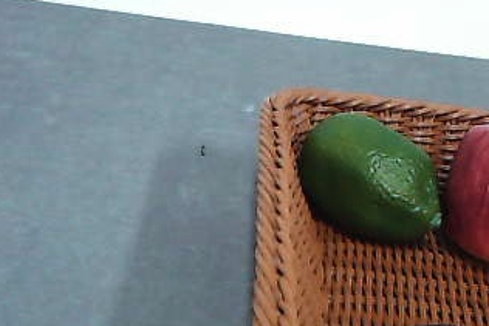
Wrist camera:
If a grasp were aimed at the exact centre of this view, on which side of the gripper would the green avocado at (x=367, y=178) be, right or left?
Answer:
Right.
Suppose the green avocado at (x=367, y=178) and a cup placed at the exact middle of the image trade positions. Which way does the green avocado at (x=367, y=178) travel, right or left?
Answer:
Left.
Should a planner that only sees the left half of the picture be able to grasp the basket at (x=333, y=291)?
Answer:
No.
Would cropping away the right half of this picture keep the part of the basket at (x=333, y=291) in view?
Answer:
No.
